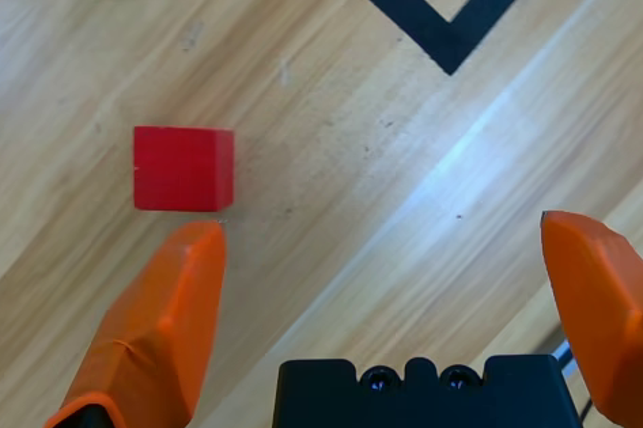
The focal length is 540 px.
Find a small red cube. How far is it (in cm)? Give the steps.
Position in the image: (184, 166)
Edge pixels: (183, 128), (183, 211)
Size in the image = 211 - 128 = 83 px
Physical size ≈ 3.9 cm
Depth = focal length * physical size / size in the image = 540 * 3.9 / 83 = 25.4 cm
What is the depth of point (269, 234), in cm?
29.6
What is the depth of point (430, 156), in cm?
29.4
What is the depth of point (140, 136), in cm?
25.0
